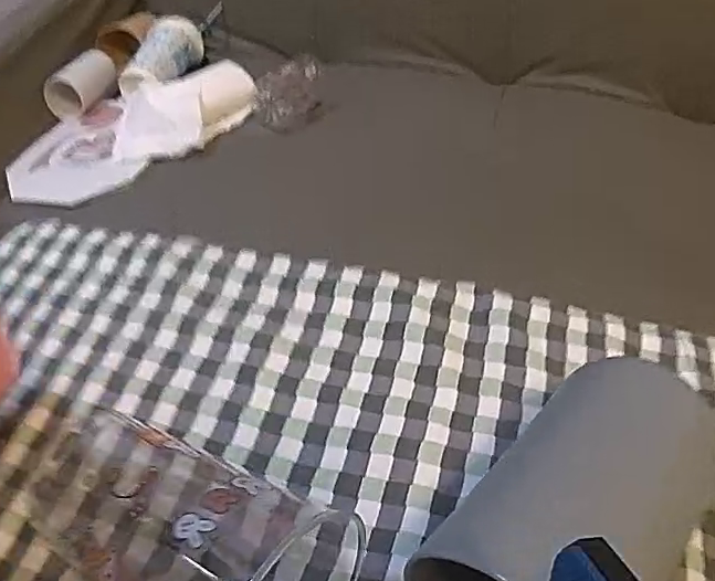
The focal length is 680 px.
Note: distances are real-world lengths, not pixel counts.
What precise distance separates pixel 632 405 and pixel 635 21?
834 mm

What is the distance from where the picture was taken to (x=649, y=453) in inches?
7.29

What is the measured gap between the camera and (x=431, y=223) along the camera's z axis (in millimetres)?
700

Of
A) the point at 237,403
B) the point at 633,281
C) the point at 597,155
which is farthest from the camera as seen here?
the point at 597,155

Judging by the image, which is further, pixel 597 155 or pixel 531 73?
pixel 531 73

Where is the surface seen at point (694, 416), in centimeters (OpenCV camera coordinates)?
(10.9, 3.8, 19.7)

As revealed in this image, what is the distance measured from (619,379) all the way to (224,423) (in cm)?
15.7

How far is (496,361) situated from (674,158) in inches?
25.31

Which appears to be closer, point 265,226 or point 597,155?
point 265,226

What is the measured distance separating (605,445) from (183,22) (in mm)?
938

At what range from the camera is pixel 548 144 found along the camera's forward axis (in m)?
0.816

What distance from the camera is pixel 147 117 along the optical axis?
2.696 ft

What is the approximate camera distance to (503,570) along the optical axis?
0.158m

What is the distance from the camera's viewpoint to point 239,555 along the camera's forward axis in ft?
0.538

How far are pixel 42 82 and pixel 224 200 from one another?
381 mm

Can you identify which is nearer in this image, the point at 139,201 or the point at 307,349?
the point at 307,349

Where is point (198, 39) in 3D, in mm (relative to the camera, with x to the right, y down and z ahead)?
(-230, -382, 958)

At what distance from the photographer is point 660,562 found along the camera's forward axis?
0.172m

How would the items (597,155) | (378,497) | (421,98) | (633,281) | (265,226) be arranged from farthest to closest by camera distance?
1. (421,98)
2. (597,155)
3. (265,226)
4. (633,281)
5. (378,497)

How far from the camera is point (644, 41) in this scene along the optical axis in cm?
86.1

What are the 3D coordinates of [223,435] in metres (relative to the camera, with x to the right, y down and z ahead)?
(-0.054, 0.059, 0.269)

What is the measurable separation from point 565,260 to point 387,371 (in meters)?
0.417

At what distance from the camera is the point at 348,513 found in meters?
0.244
